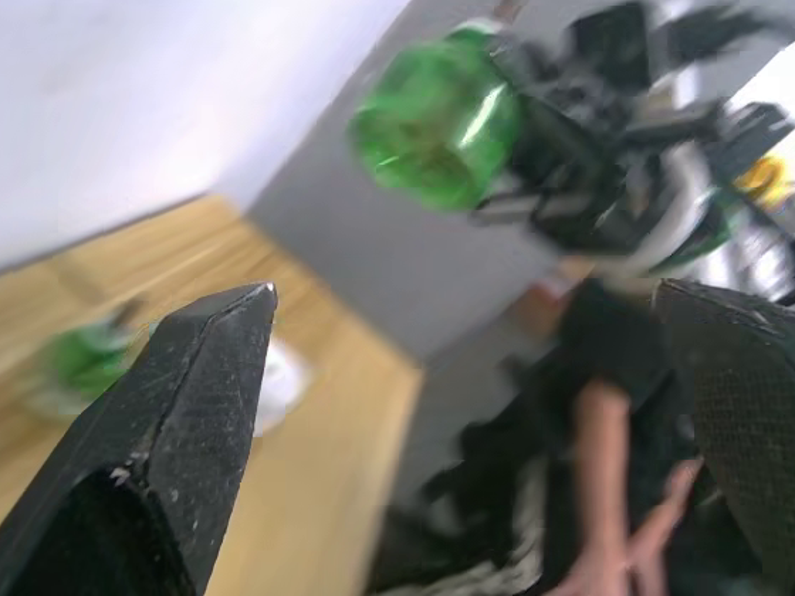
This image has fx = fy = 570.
Q1. Measure the width of the green translucent liquid bottle from the image. Reply in plain English.
A1. About 4.9 cm.

